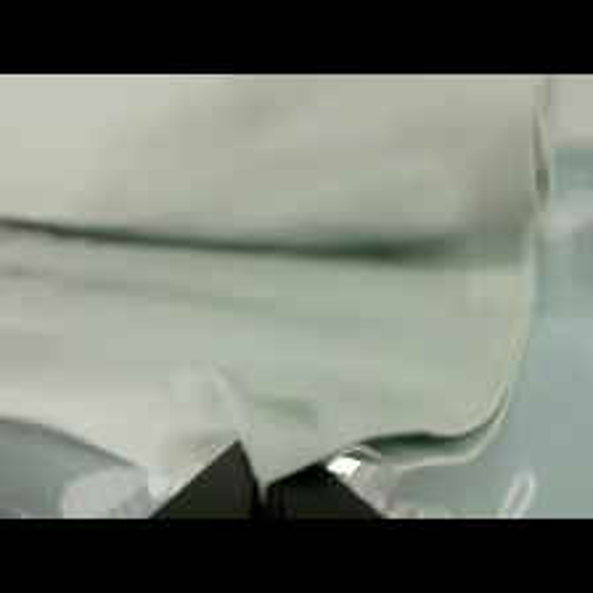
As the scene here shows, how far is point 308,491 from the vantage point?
14.4 cm

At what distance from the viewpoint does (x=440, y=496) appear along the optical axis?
0.264 metres

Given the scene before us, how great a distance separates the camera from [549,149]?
19.0cm

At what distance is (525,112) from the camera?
190 mm

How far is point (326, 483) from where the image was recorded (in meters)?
0.148

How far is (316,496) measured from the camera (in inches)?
5.55

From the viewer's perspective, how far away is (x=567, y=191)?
19.2 cm

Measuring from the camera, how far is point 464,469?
255mm
